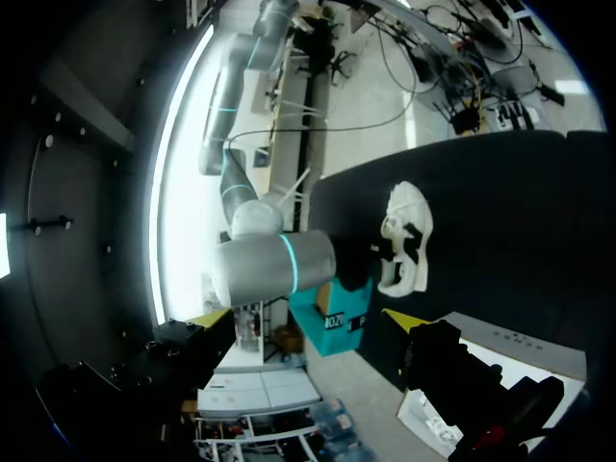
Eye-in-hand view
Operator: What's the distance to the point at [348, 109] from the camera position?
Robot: 2.20 metres or so.
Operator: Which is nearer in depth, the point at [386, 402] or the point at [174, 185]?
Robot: The point at [386, 402], I think.
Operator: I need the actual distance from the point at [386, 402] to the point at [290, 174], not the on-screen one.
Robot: It's about 3.54 metres.
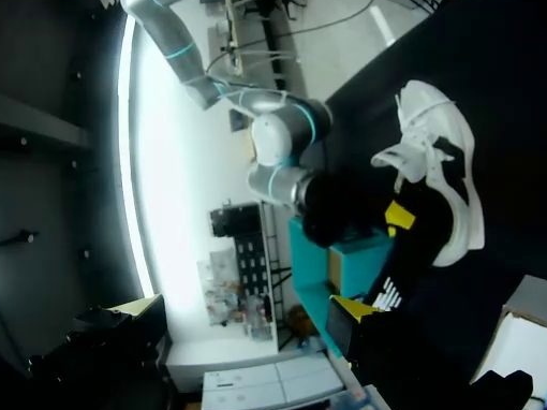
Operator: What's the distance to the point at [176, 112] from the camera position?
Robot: 2.95 metres or so.
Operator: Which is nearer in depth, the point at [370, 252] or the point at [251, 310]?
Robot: The point at [370, 252], I think.
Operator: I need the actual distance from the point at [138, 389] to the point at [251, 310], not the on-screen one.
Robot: It's about 2.33 metres.
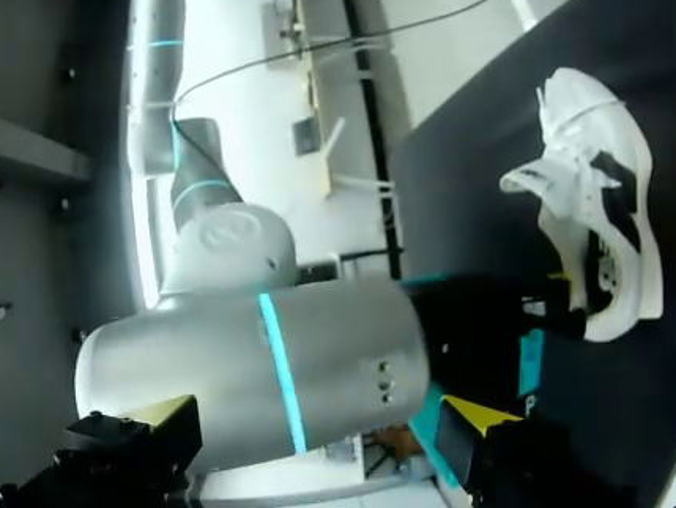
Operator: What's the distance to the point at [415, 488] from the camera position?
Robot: 2.72 metres or so.
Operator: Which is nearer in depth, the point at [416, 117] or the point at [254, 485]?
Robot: The point at [416, 117], I think.
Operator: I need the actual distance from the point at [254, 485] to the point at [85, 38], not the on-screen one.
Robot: It's about 5.51 metres.
